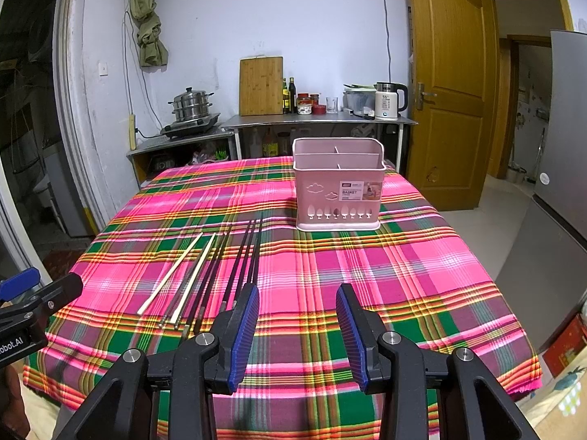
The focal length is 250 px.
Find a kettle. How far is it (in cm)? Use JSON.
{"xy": [386, 103], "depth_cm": 129.6}
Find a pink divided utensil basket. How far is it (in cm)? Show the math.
Location: (338, 172)
Edge pixels: (295, 184), (382, 183)
Size in pixels = √((382 - 295)² + (184 - 183)²) = 87 px
Real size ≈ 14.0 cm
Depth = focal length · real size / size in pixels = 250 · 14.0 / 87 = 40.2 cm
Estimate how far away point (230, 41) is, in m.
1.414
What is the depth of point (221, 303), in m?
0.301
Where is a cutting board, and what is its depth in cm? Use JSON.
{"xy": [261, 75], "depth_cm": 153.7}
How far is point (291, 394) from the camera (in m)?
0.203
